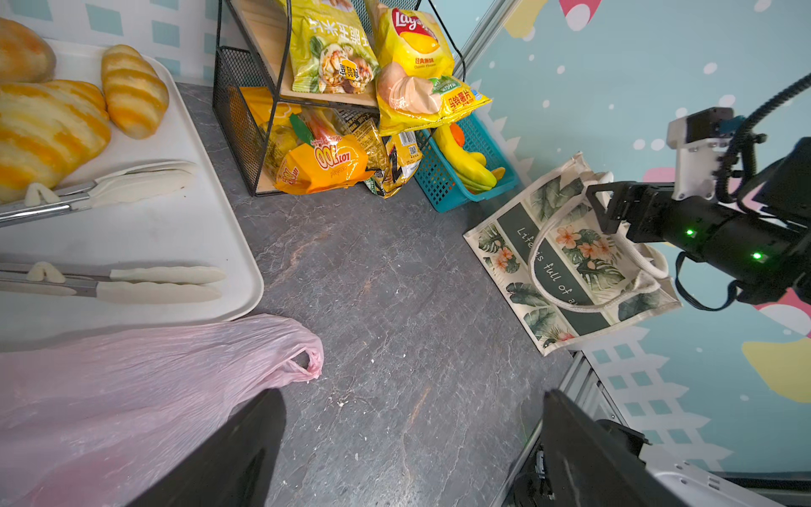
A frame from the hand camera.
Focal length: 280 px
Operator: Would the horizontal pixel coordinate of the centre be smaller than that of the white handle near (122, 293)?
Robot: no
Operator: Would cropping away the right half of the photo leave the white handle in it?
Robot: yes
